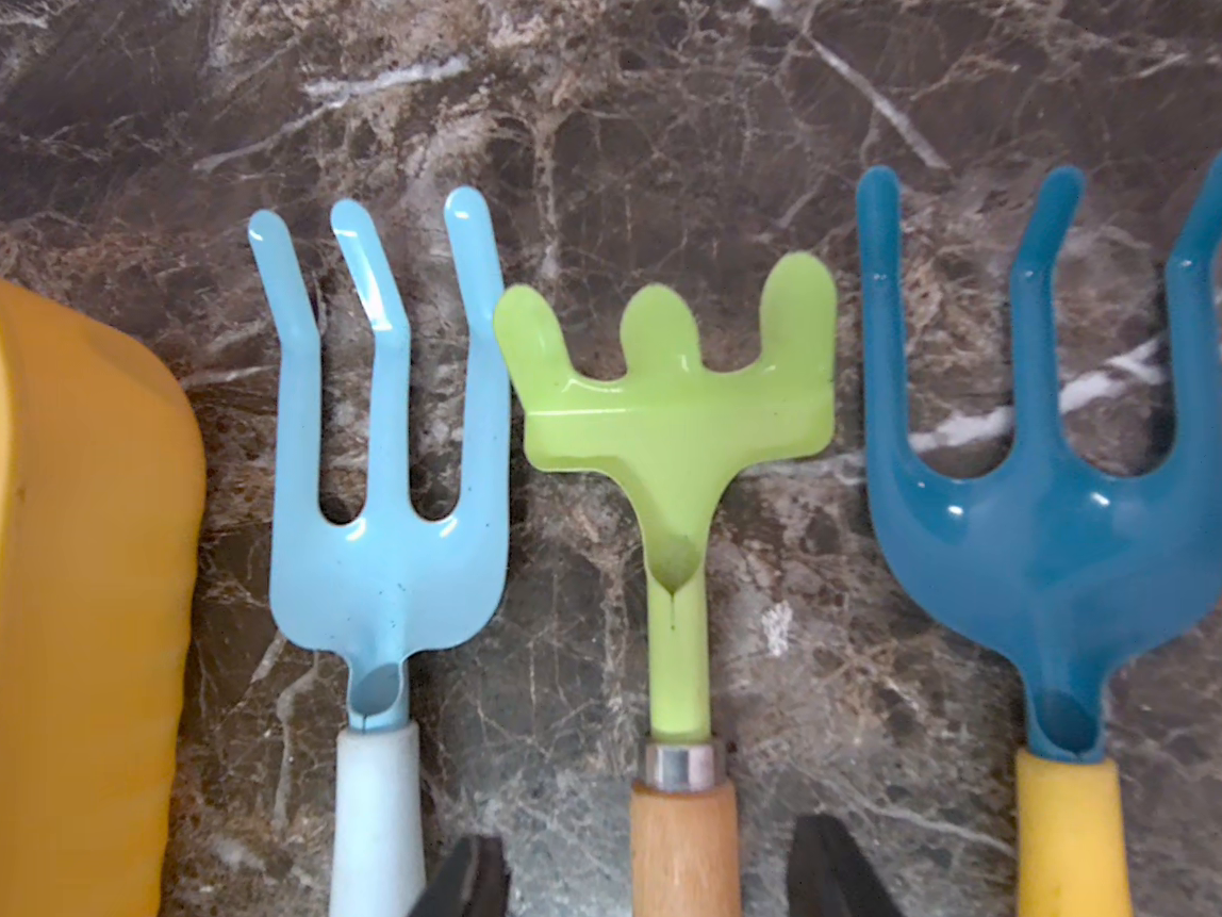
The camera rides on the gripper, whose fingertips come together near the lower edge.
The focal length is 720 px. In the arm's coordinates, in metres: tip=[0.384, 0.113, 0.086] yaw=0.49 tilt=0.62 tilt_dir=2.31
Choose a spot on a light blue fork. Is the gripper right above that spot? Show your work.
Light blue fork: pixel (387, 512)
Spot straight below the gripper: (677, 767)
Gap right in the picture ≈ -0.072 m
Gap up in the picture ≈ 0.051 m
Picture right, in the arm's axes = (cos(yaw), sin(yaw)) = (cos(0.49), sin(0.49)) = (0.882, 0.471)
Picture up, in the arm's axes = (-sin(yaw), cos(yaw)) = (-0.471, 0.882)
Move = gap right × picture right + gap up × picture up = -0.072 × (0.882, 0.471) + 0.051 × (-0.471, 0.882) = (-0.088, 0.011) m
Goal = tip + move = (0.384, 0.113) + (-0.088, 0.011) = (0.296, 0.124) m
Distance to move = √((-0.088)² + 0.011²) = 0.089 m
Lined up (within 0.02 m)? 0.089 ≥ 0.02, so no
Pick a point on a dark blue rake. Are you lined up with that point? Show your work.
Dark blue rake: pixel (1051, 512)
Spot straight below the gripper: (677, 767)
Gap right in the picture ≈ 0.079 m
Gap up in the picture ≈ 0.050 m
Picture right, in the arm's axes = (cos(yaw), sin(yaw)) = (cos(0.49), sin(0.49)) = (0.882, 0.471)
Picture up, in the arm's axes = (-sin(yaw), cos(yaw)) = (-0.471, 0.882)
Move = gap right × picture right + gap up × picture up = 0.079 × (0.882, 0.471) + 0.050 × (-0.471, 0.882) = (0.046, 0.081) m
Goal = tip + move = (0.384, 0.113) + (0.046, 0.081) = (0.430, 0.194) m
Distance to move = √(0.046² + 0.081²) = 0.093 m
Lined up (within 0.02 m)? 0.093 ≥ 0.02, so no
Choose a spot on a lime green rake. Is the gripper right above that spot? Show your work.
Lime green rake: pixel (676, 403)
Spot straight below the gripper: (677, 767)
Gap right in the picture ≈ 0.000 m
Gap up in the picture ≈ 0.074 m
Picture right, in the arm's axes = (cos(yaw), sin(yaw)) = (cos(0.49), sin(0.49)) = (0.882, 0.471)
Picture up, in the arm's axes = (-sin(yaw), cos(yaw)) = (-0.471, 0.882)
Move = gap right × picture right + gap up × picture up = 0.000 × (0.882, 0.471) + 0.074 × (-0.471, 0.882) = (-0.035, 0.065) m
Goal = tip + move = (0.384, 0.113) + (-0.035, 0.065) = (0.349, 0.178) m
Distance to move = √((-0.035)² + 0.065²) = 0.074 m
Lined up (within 0.02 m)? 0.074 ≥ 0.02, so no
